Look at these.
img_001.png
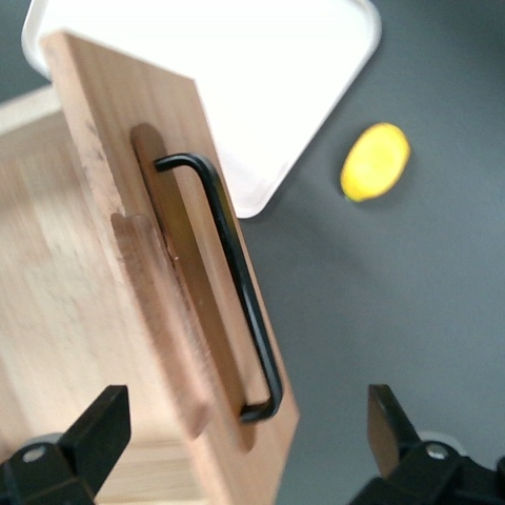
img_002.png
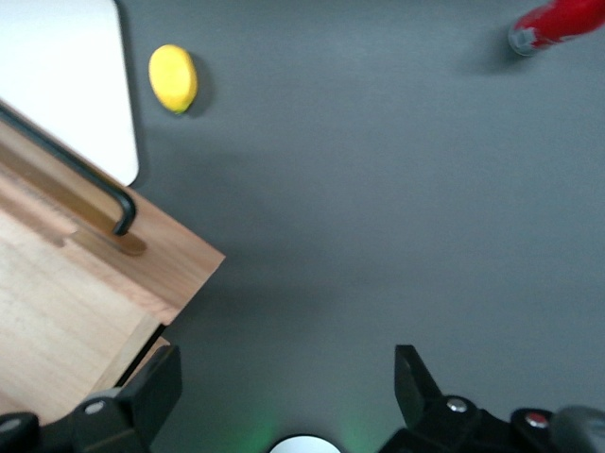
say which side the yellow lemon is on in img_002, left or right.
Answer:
left
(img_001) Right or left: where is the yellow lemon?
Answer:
right
